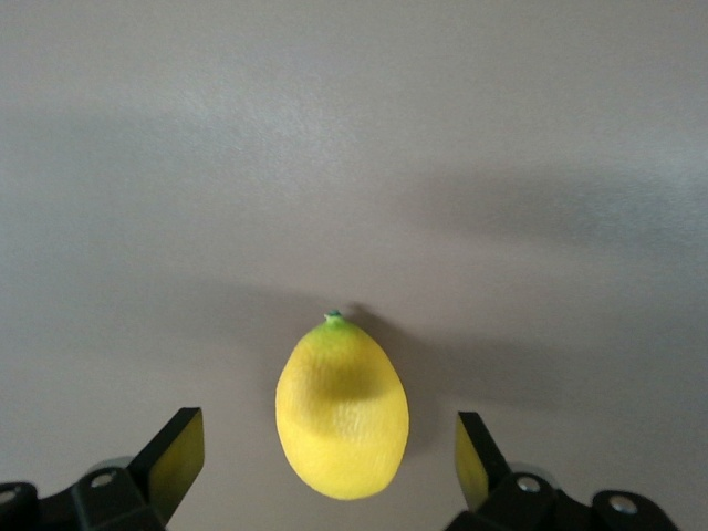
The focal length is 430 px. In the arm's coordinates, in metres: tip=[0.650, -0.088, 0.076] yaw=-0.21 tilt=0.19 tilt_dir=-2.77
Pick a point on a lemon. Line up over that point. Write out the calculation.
Lemon: at (340, 397)
Where the gripper would land: (341, 404)
Offset right in the picture ≈ -0.001 m
Offset up in the picture ≈ 0.003 m
Picture right, in the arm's axes = (cos(yaw), sin(yaw)) = (cos(-0.21), sin(-0.21)) = (0.978, -0.208)
Picture up, in the arm's axes = (-sin(yaw), cos(yaw)) = (0.208, 0.978)
Move = offset right * picture right + offset up * picture up = -0.001 * (0.978, -0.208) + 0.003 * (0.208, 0.978) = (0.000, 0.003) m
Target = tip + move = (0.650, -0.088) + (0.000, 0.003) = (0.650, -0.085) m
Distance to move = sqrt(0.000^2 + 0.003^2) = 0.003 m
Lined up to begin with (within 0.02 m)? 0.003 < 0.02, so yes
